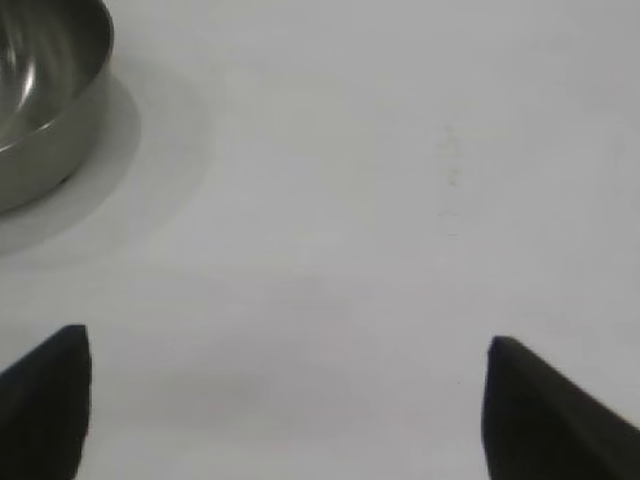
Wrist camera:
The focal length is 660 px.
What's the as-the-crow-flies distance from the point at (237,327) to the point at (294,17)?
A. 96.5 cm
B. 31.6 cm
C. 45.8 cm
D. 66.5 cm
B.
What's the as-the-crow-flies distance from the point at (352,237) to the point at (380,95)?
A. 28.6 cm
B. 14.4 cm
B.
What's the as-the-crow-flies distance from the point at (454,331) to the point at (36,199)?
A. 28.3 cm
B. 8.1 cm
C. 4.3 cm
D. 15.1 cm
A.
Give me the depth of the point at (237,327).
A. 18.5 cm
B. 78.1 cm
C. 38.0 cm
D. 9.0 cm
C.
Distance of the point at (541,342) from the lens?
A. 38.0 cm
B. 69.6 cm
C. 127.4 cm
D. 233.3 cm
A.
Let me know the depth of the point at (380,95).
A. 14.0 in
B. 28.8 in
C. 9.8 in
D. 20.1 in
D.
